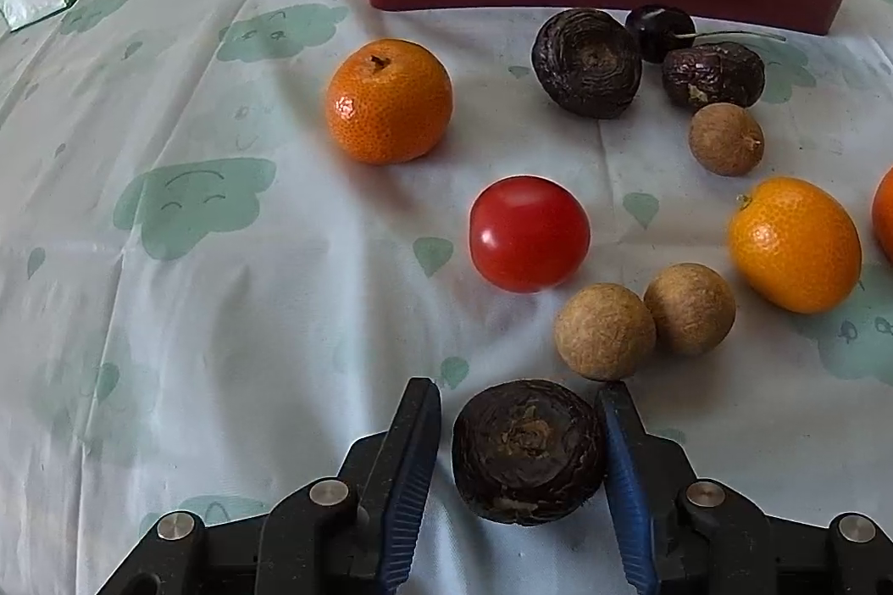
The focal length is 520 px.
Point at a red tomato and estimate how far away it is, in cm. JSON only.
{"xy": [529, 234], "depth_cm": 12.6}
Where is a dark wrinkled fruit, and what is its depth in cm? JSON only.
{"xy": [527, 450], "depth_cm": 10.1}
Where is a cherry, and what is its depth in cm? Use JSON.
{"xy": [658, 30], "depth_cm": 17.8}
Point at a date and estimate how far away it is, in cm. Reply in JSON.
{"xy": [713, 75], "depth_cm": 15.7}
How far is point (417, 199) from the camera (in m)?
0.158
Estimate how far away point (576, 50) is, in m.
0.161
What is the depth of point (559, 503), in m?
0.097
